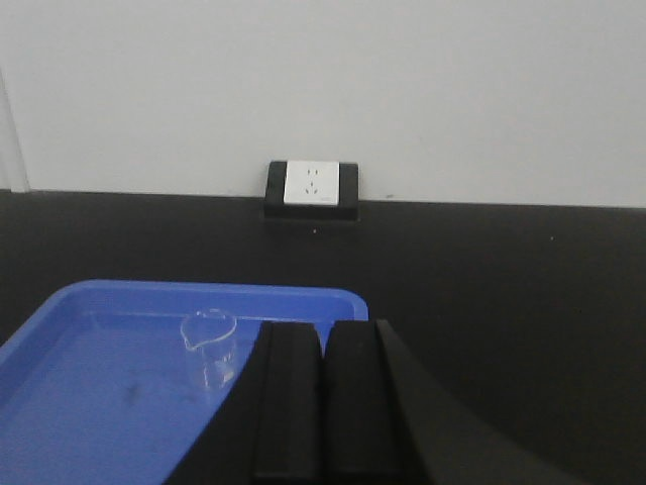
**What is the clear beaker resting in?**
The clear beaker is in the blue tray.

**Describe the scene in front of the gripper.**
A blue tray holding a clear beaker sits on a black surface. Behind it, a white socket panel in a black housing stands against a pale wall. The dark gripper fingers reach in from the bottom of the view.

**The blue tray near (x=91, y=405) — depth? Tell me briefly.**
Looks like 17.2 inches.

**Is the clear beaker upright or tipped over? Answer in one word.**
Upright

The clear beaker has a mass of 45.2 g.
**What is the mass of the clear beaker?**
The clear beaker has a mass of 45.2 g.

